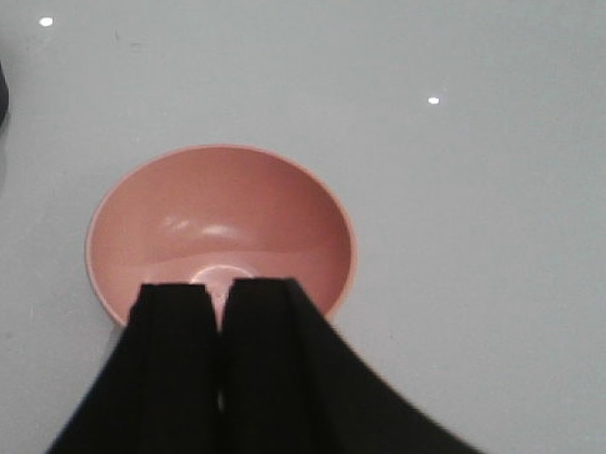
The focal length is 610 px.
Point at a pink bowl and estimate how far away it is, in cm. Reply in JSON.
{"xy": [206, 215], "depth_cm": 39.4}
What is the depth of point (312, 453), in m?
0.076
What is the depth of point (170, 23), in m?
0.569
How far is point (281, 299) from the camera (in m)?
0.107
